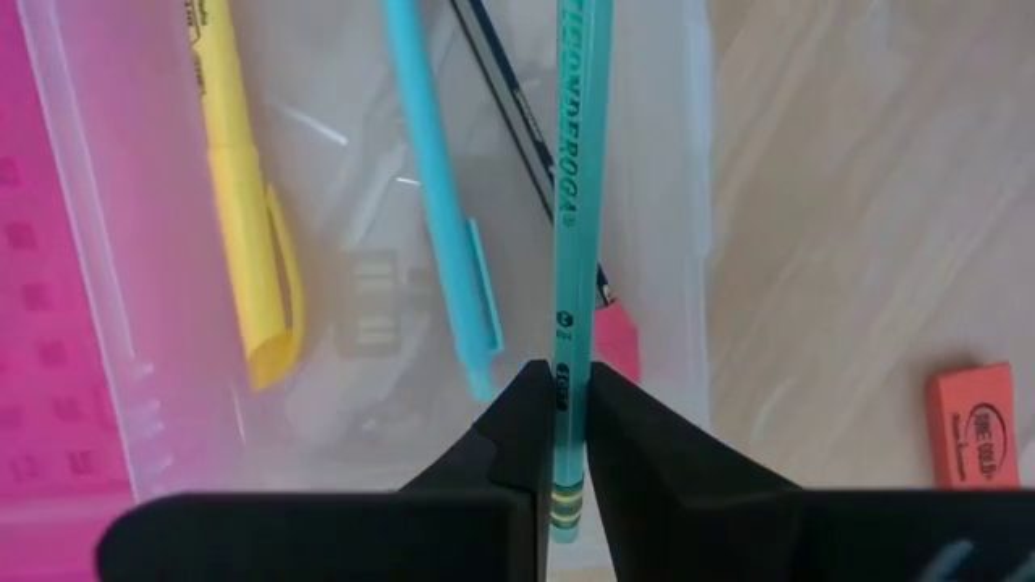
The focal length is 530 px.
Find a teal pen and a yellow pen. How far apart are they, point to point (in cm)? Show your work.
Teal pen: pixel (473, 314), depth ~ 14.0 cm
Yellow pen: pixel (246, 199), depth ~ 12.8 cm
Gap in the image plane ~ 6.2 cm
Depth gap = 14.0 - 12.8 = 1.2 cm
Straight-line distance = sqrt(gap in the image plane**2 + depth gap**2) = sqrt(6.2**2 + 1.2**2) = 6.3 cm
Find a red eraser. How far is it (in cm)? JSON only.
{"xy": [972, 393], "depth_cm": 15.1}
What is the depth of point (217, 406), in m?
0.147
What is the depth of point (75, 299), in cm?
14.4
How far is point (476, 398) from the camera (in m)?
0.150
